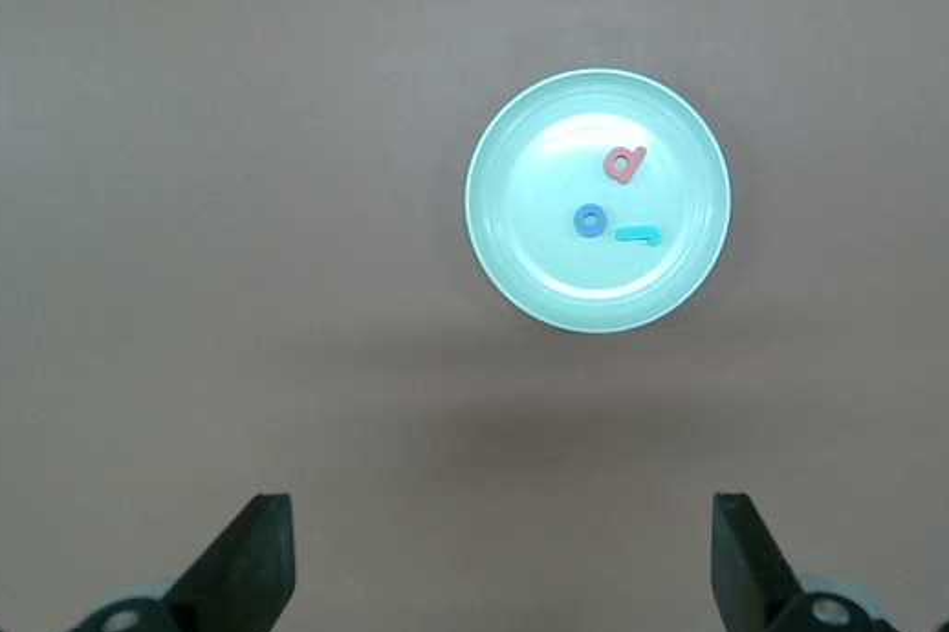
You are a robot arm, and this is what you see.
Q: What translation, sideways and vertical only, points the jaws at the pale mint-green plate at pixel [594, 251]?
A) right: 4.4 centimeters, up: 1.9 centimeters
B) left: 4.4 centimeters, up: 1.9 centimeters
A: A
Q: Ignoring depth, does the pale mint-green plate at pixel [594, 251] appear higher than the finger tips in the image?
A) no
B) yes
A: B
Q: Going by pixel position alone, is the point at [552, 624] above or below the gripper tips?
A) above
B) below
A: B
